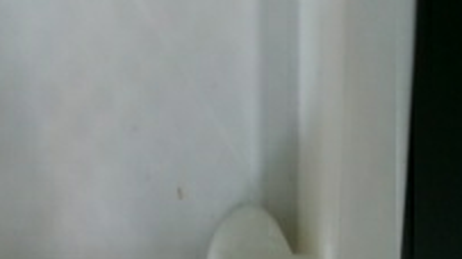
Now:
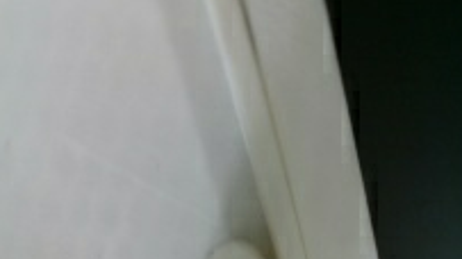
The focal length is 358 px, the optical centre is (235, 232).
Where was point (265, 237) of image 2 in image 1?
[291, 226]
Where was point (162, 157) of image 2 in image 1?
[220, 81]
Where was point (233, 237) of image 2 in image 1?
[263, 205]
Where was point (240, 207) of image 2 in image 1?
[277, 182]
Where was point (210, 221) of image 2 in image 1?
[247, 174]
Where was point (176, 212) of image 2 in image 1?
[219, 142]
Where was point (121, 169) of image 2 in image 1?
[179, 61]
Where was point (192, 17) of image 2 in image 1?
out of view
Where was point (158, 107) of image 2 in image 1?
[228, 31]
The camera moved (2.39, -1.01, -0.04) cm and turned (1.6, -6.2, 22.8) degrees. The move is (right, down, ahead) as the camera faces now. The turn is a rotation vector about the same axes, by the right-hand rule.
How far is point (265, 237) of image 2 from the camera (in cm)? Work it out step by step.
In image 1: (291, 226)
Lens distortion: small
Corrected for the turn = (291, 226) rotated by (-1.6, 6.2, -22.8) degrees = (325, 206)
Shift in x = 325 - 265 = 60 px
Pixels from centre = 325 - 235 = 90 px
Depth = (focal length * move right - pixels from centre * move ahead) / shift = (358 * 2.39 - 90 * (-0.04)) / 60 = (855.62 - (-3.6)) / 60 = 859.22 / 60 = 14.3 cm
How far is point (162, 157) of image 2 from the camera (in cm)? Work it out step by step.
In image 1: (220, 81)
Lens distortion: small, but non-square pixels can throw off triangulation
Depth by eye ~ 13.1 cm
